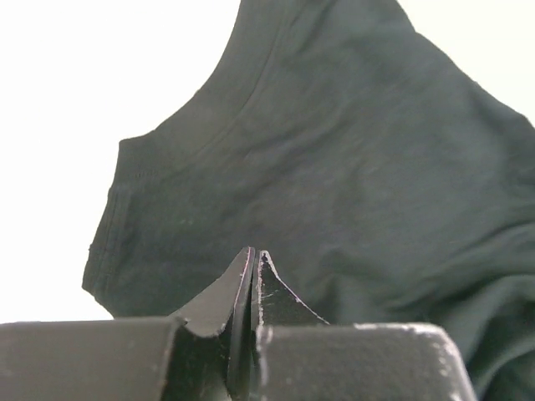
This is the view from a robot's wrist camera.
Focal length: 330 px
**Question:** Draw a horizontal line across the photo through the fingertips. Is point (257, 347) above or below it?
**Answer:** Below

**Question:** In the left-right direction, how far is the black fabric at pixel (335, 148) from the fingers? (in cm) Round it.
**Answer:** Right 5 centimetres

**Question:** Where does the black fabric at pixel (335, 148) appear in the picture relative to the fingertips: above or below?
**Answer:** Above

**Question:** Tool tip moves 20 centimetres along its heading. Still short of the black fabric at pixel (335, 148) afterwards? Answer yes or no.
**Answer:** No

